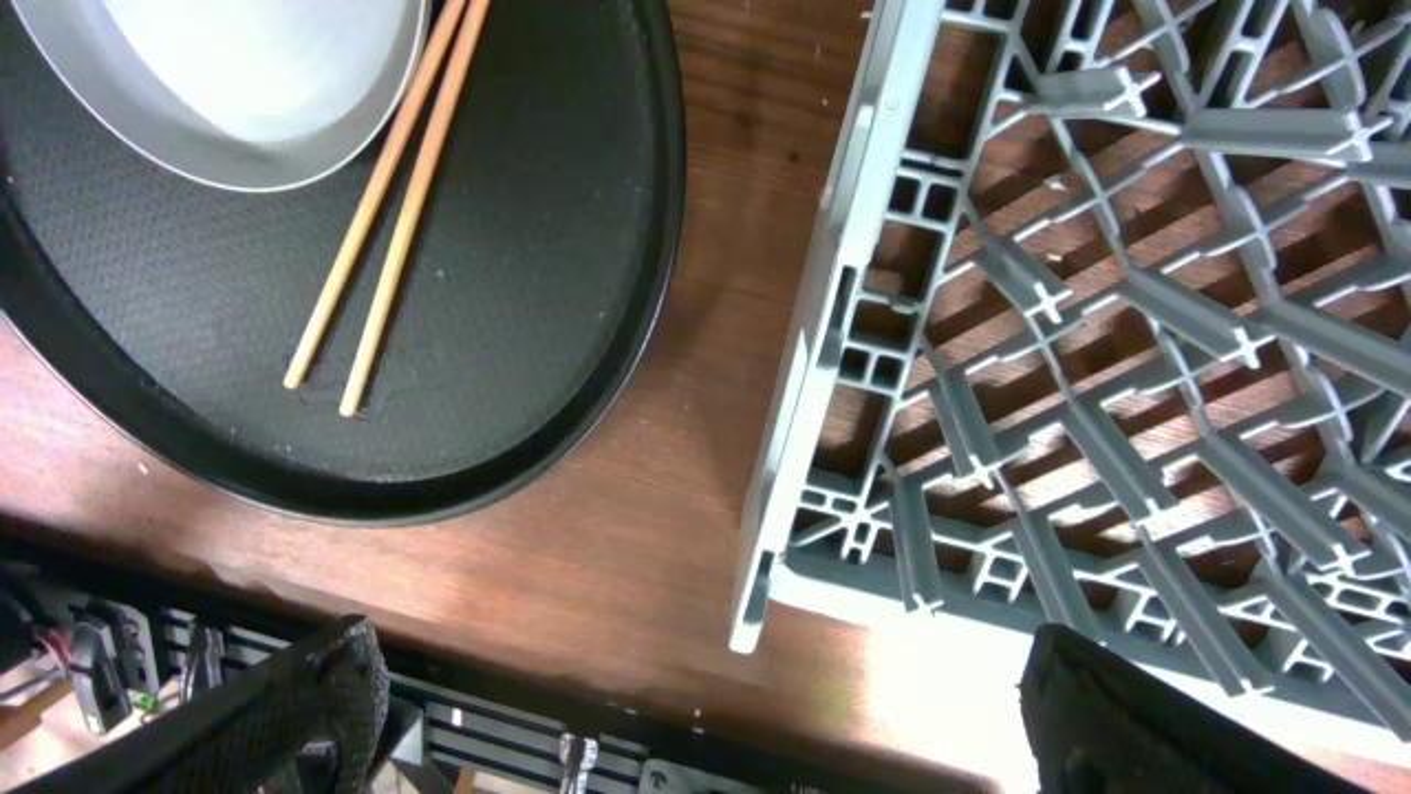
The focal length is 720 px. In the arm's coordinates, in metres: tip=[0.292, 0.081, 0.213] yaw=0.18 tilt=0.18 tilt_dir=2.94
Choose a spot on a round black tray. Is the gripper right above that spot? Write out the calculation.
Round black tray: pixel (164, 272)
Spot straight below the gripper: (789, 292)
Offset right in the picture ≈ -0.306 m
Offset up in the picture ≈ -0.002 m
Picture right, in the arm's axes = (cos(yaw), sin(yaw)) = (cos(0.18), sin(0.18)) = (0.984, 0.179)
Picture up, in the arm's axes = (-sin(yaw), cos(yaw)) = (-0.179, 0.984)
Move = offset right × picture right + offset up × picture up = -0.306 × (0.984, 0.179) + (-0.002) × (-0.179, 0.984) = (-0.301, -0.057) m
New position = tip + move = (0.292, 0.081) + (-0.301, -0.057) = (-0.009, 0.024) m
Distance to move = √((-0.301)² + (-0.057)²) = 0.306 m
Lined up (within 0.02 m)? 0.306 ≥ 0.02, so no
